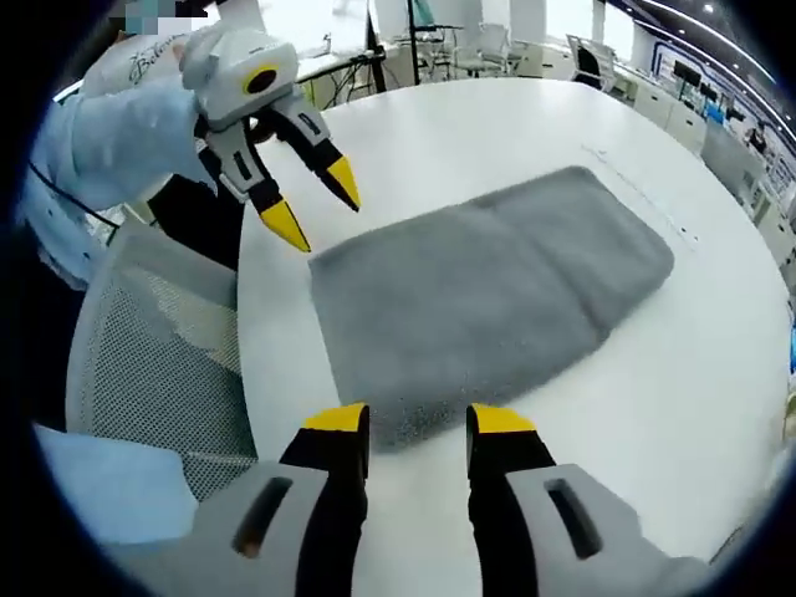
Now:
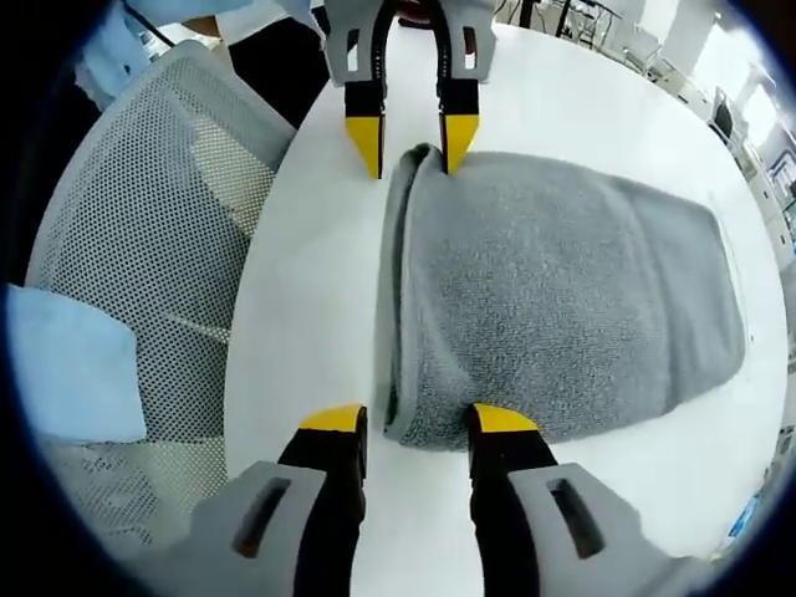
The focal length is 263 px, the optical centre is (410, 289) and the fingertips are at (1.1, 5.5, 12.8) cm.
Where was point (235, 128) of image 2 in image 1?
[192, 284]
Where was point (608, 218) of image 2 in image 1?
[476, 238]
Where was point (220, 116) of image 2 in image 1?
[176, 278]
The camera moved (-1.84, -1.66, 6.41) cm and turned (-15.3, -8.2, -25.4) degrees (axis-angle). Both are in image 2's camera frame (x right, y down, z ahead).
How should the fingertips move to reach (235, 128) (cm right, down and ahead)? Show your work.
In image 1: (192, 284)
Lens distortion: too large to triangulate
Depth by eye ~ 16.0 cm
Right of the camera ~ -15.4 cm
Down from the camera ~ -14.2 cm
From the fingertips = (right, down, depth) - fingertips = (-15.4, -14.2, 16.0) - (1.1, 5.5, 12.8) = (-16.5, -19.7, 3.2) cm
Between the fingers? no
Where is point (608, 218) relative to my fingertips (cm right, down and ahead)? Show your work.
In image 1: (476, 238)
Lens distortion: too large to triangulate
Depth by eye ~ 13.6 cm
Right of the camera ~ 13.5 cm
Down from the camera ~ -4.8 cm
From the fingertips = (right, down, depth) - fingertips = (13.5, -4.8, 13.6) - (1.1, 5.5, 12.8) = (12.4, -10.3, 0.8) cm
Between the fingers? no
